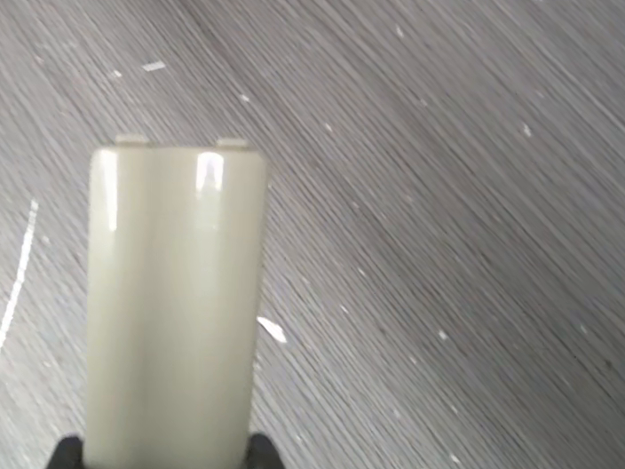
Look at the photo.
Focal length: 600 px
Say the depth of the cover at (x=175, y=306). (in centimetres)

8.1 centimetres.

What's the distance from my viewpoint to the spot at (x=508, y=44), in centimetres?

26.7 centimetres.

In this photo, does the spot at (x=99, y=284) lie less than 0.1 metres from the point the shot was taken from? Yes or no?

Yes.

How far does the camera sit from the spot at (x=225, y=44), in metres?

0.253 metres.

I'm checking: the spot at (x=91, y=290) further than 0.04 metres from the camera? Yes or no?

Yes.

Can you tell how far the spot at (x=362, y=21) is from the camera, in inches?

10.2 inches.

